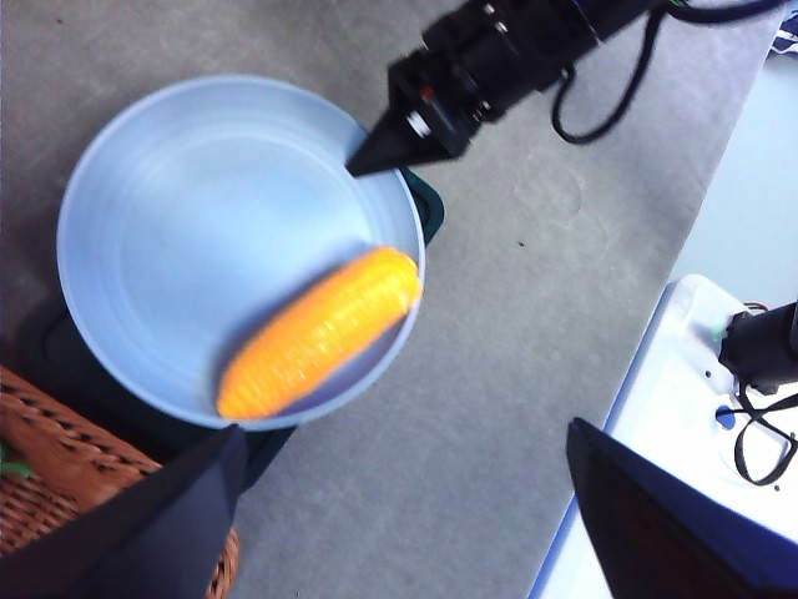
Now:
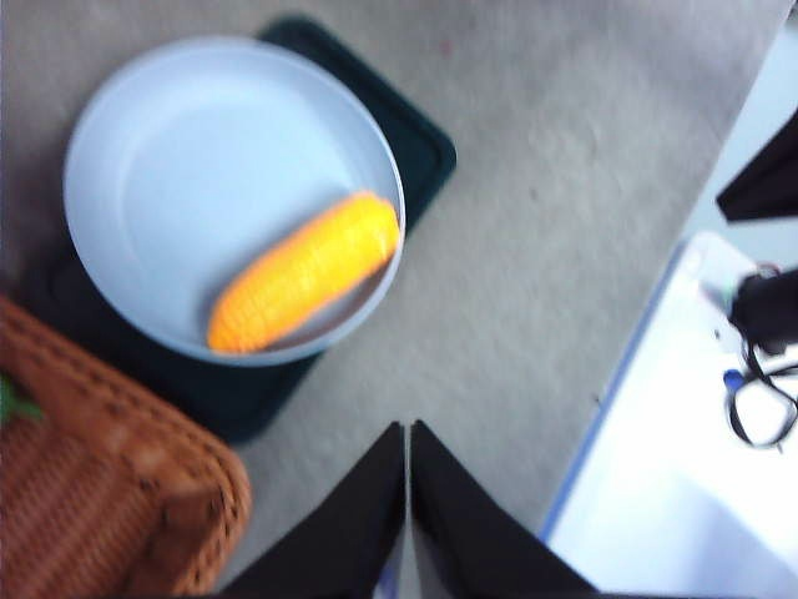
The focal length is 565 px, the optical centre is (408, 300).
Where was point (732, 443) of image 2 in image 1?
[731, 486]
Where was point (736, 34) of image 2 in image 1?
[712, 82]
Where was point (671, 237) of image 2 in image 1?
[658, 280]
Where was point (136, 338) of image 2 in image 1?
[127, 395]
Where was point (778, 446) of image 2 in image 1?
[775, 483]
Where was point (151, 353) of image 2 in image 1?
[142, 409]
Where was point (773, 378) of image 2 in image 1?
[766, 417]
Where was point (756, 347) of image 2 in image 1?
[748, 387]
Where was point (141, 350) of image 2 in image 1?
[132, 406]
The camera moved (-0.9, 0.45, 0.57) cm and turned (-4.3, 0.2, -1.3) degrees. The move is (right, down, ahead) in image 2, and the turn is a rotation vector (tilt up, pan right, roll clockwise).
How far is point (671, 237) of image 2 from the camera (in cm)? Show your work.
Same point in image 1: (658, 280)
Lens distortion: small
With the camera's turn undone = (658, 280) rotated by (4.3, -0.2, 1.3) degrees = (658, 243)
Shift in x = 658 - 671 = -13 px
Pixels from centre = 658 - 408 = 250 px
Depth = (focal length * move right - pixels from centre * move ahead) / shift = (565 * (-0.9) - 250 * 0.57) / (-13) = (-508.5 - 142.5) / (-13) = -651 / (-13) = 50.1 cm
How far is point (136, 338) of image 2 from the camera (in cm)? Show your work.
Same point in image 1: (127, 395)
Lens distortion: small
With the camera's turn undone = (127, 395) rotated by (4.3, -0.2, 1.3) degrees = (126, 346)
Shift in x = 126 - 136 = -10 px
Pixels from centre = 126 - 408 = -282 px
Depth = (focal length * move right - pixels from centre * move ahead) / shift = (565 * (-0.9) - (-282) * 0.57) / (-10) = (-508.5 - (-160.74)) / (-10) = -347.76 / (-10) = 34.8 cm
